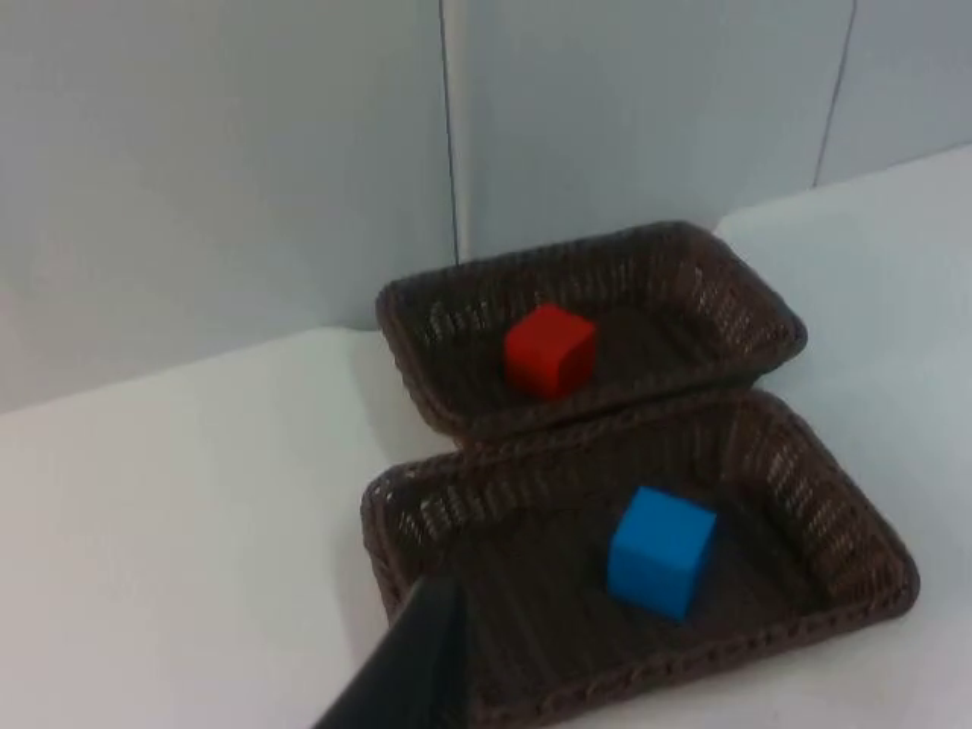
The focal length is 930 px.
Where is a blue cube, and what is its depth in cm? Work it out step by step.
Position in the image: (659, 545)
Endpoints: (639, 603), (676, 499)
Size in pixels = √((676 - 639)² + (603 - 499)²) = 110 px
Real size ≈ 6.7 cm
Depth = focal length × real size / size in pixels = 930 × 6.7 / 110 = 56.6 cm
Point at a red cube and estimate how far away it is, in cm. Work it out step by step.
Position in the image: (549, 350)
Endpoints: (504, 351), (594, 351)
Size in pixels = 594 - 504 = 90 px
Real size ≈ 6.7 cm
Depth = focal length × real size / size in pixels = 930 × 6.7 / 90 = 69.2 cm
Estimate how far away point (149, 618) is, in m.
0.589
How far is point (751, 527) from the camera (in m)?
0.615
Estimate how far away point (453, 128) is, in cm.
74.6
